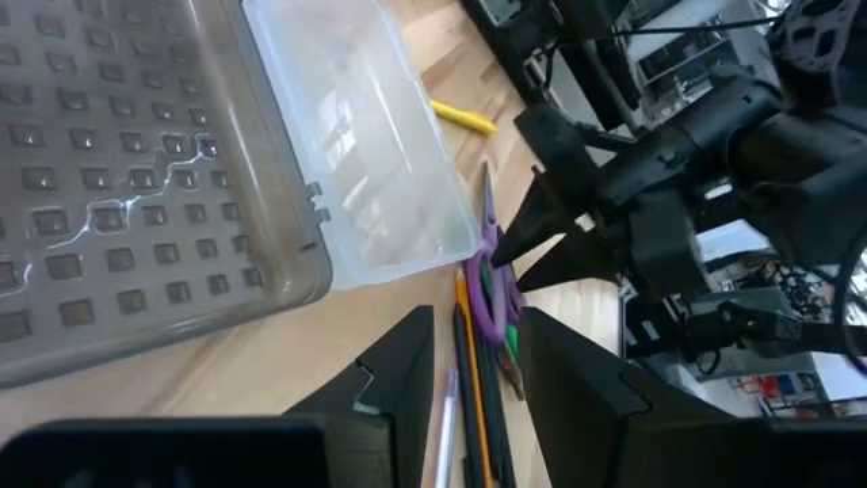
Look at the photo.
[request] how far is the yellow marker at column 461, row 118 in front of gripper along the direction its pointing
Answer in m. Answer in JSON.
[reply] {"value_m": 0.352}
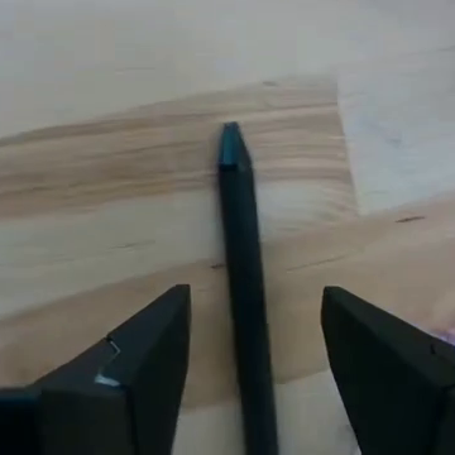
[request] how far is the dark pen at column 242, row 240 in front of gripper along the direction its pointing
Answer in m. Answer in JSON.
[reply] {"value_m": 0.010}
